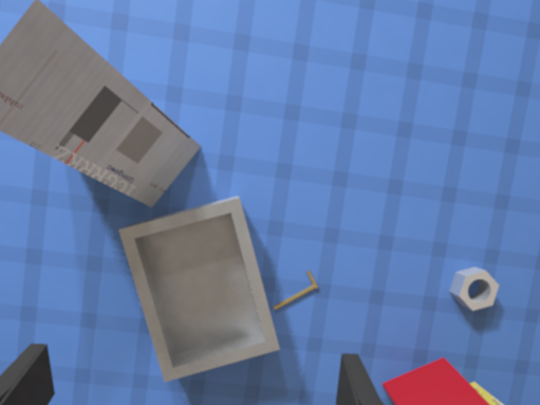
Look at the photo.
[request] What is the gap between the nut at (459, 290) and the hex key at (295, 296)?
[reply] 9.7 cm
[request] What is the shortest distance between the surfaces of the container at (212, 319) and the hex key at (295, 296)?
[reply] 0.4 cm
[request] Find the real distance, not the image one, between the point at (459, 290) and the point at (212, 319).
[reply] 17.4 cm
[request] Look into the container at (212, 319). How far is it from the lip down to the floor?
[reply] 2.2 cm
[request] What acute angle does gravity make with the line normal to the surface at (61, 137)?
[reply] 58 degrees
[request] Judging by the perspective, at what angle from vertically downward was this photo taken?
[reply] 7 degrees
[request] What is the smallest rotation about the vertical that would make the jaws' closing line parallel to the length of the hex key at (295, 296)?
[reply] 30 degrees
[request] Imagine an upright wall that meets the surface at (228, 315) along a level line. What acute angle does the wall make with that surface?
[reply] 90 degrees
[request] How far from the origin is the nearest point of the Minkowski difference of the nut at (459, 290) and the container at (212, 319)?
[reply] 13.1 cm
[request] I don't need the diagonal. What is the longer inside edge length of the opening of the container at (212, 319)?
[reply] 8.6 cm
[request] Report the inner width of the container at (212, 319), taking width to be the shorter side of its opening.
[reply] 6.1 cm
